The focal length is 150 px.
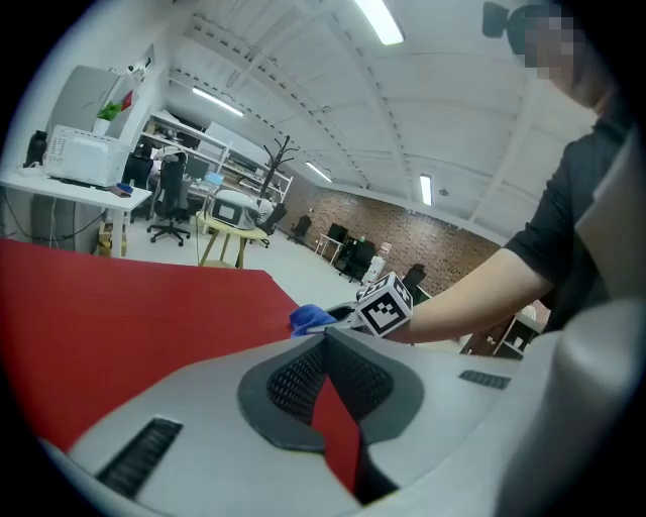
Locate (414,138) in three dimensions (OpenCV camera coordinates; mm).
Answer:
(1435, -1907, 1885)

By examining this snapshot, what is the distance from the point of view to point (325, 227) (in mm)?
5104

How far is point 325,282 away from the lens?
3.134 meters

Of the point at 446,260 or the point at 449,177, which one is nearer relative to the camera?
the point at 449,177

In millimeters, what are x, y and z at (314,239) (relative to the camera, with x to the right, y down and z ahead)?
(-378, -595, 5255)

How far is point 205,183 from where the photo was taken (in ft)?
7.548

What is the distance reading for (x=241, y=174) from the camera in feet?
10.578

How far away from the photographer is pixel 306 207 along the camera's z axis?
5.632 m

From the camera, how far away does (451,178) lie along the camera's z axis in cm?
223.4

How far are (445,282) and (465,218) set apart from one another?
1.692 meters

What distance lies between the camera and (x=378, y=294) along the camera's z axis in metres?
0.220

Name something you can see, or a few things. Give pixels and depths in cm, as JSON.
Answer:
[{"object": "cloth", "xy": [306, 319], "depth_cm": 30.9}]

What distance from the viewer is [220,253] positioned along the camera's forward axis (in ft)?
6.815

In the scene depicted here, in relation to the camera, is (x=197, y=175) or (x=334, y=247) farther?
(x=334, y=247)

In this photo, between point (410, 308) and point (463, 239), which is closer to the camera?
point (410, 308)

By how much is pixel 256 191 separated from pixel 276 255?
1.966m

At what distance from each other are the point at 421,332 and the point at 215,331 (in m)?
0.371

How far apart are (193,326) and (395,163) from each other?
3.784 metres
